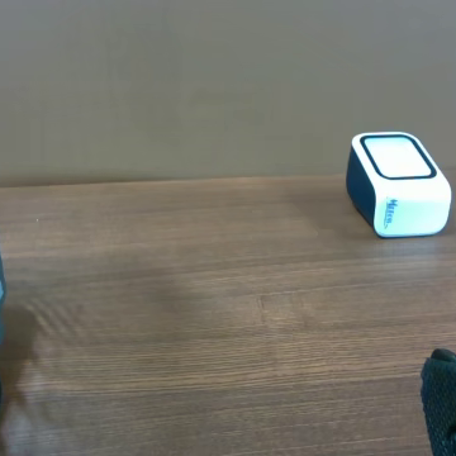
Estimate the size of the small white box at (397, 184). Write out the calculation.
Physical size ≈ 12.0 cm
Endpoints: (346, 184), (449, 184)
Size in the image = 449 − 346 = 103 px
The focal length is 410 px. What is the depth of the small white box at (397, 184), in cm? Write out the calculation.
Distance = focal length × physical size / size in the image = 410 × 12.0 / 103 = 47.8 cm
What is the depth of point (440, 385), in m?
0.084
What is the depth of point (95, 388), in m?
0.299
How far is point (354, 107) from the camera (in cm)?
59.6
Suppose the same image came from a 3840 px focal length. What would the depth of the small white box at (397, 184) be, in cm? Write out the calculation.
Distance = focal length × physical size / size in the image = 3840 × 12.0 / 103 = 447.4 cm
